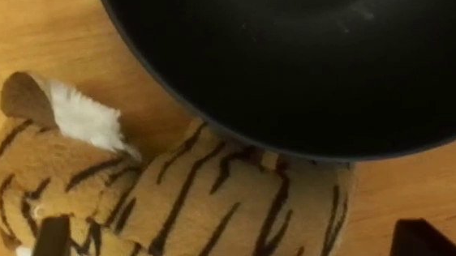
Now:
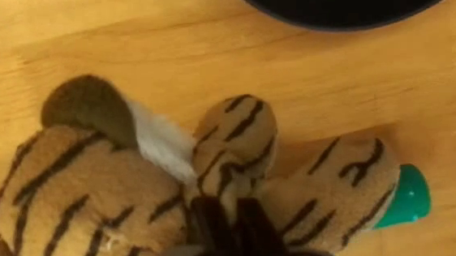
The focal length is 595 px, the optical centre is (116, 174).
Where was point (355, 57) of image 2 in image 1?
[375, 176]
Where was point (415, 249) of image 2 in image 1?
out of view
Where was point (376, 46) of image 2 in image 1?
[404, 161]
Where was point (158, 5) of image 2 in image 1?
hidden
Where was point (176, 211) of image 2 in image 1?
moved
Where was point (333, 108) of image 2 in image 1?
[347, 244]
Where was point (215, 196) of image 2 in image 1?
moved
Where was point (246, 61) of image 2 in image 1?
hidden
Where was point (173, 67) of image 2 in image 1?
hidden
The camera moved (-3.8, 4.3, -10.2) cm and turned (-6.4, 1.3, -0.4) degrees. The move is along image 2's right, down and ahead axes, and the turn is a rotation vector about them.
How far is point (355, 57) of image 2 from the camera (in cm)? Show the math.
In image 1: (375, 176)
Lens distortion: small
Without the rotation = (375, 176) rotated by (6.4, -1.3, 0.4) degrees = (361, 111)
Parallax in y = 111 - 57 = 54 px
Pixels from centre = 111 - 174 = -63 px
Depth = (focal length * move down - pixels from centre * move ahead) / parallax = (595 * 4.3 - (-63) * (-10.2)) / 54 = (2558.5 - 642.6) / 54 = 1915.9 / 54 = 35.5 cm
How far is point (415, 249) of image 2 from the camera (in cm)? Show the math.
In image 1: out of view, so can't triangulate
Estimated depth ≈ 42.2 cm
